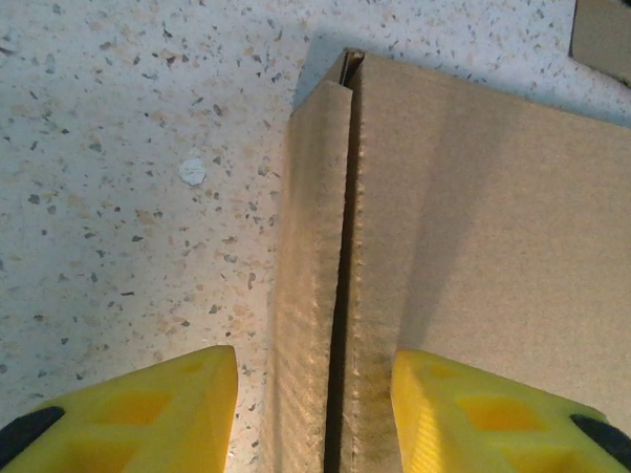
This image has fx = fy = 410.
- The box at 463,218 closer than 14 centimetres to the fingertips?
= Yes
- How far left or right of the fingertips is the cardboard at 608,29 (cm)? Digits only. Count right as positive.
= +14
- Is the gripper going to be short of the cardboard at 608,29 even after moving 27 centimetres in the direction it points?
= No
